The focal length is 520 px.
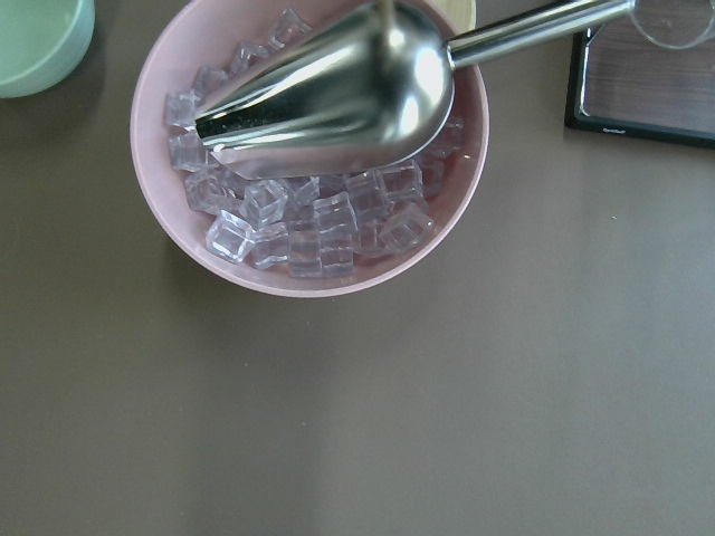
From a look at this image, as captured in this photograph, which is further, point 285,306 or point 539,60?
point 539,60

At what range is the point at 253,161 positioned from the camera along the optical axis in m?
0.307

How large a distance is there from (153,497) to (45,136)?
27.4cm

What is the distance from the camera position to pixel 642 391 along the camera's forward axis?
1.190 feet

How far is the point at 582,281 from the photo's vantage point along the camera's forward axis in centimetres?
37.3

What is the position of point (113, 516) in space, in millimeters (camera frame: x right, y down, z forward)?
(-167, 171, 351)

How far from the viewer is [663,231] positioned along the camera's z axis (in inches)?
14.86

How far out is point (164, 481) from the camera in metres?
0.354

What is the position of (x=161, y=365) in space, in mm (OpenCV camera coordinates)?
(-139, 70, 364)

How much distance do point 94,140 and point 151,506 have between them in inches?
10.50

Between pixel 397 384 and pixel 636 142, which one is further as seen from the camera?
pixel 636 142

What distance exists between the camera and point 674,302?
0.371 metres

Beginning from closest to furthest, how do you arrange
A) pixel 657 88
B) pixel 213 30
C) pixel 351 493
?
pixel 213 30 < pixel 351 493 < pixel 657 88

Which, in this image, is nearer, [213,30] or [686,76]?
[213,30]

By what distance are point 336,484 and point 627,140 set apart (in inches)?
12.90

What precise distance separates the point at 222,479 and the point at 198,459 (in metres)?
0.022

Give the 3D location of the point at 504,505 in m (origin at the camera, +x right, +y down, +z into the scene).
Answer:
(0.099, 0.163, 0.353)

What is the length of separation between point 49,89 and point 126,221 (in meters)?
0.121

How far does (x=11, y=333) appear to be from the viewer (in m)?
0.367

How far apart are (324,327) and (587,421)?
195 mm

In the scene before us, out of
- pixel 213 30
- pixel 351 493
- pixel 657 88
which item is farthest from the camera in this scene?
pixel 657 88

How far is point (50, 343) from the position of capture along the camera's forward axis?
1.201ft

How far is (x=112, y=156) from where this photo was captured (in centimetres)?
38.4
